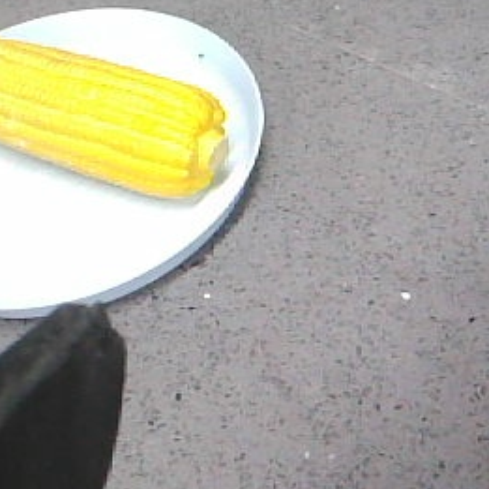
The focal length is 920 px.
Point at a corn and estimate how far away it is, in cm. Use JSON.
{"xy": [130, 128], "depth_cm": 38.0}
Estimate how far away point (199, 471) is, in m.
0.325
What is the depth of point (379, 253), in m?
0.381
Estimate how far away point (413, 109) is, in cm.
43.5
